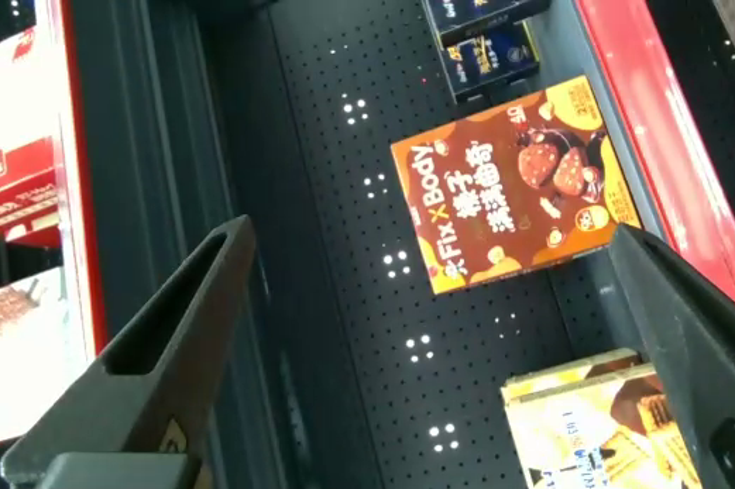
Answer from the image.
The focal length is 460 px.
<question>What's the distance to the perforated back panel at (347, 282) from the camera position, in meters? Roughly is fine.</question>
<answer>0.63 m</answer>
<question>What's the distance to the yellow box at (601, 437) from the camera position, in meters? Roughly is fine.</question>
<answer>0.35 m</answer>
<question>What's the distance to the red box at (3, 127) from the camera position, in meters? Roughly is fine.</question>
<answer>0.49 m</answer>
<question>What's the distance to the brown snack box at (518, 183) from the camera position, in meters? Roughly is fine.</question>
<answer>0.37 m</answer>
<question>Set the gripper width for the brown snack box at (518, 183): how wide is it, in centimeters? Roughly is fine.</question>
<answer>17 cm</answer>
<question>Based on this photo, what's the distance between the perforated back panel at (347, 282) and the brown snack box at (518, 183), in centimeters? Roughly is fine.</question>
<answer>32 cm</answer>
